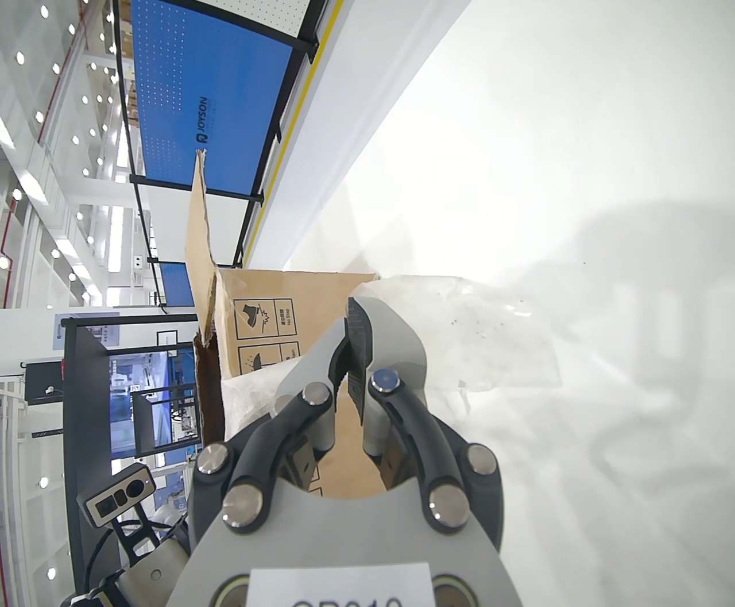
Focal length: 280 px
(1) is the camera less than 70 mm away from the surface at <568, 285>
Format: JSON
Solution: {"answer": false}
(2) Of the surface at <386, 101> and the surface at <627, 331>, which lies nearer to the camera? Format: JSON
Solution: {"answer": "surface at <627, 331>"}
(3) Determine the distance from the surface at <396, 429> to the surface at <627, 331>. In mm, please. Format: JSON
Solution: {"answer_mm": 132}
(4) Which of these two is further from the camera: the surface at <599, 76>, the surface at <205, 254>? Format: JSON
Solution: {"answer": "surface at <205, 254>"}
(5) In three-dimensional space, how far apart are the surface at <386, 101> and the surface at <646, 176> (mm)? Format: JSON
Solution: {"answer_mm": 1135}
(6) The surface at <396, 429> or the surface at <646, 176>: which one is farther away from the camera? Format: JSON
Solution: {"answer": "surface at <646, 176>"}
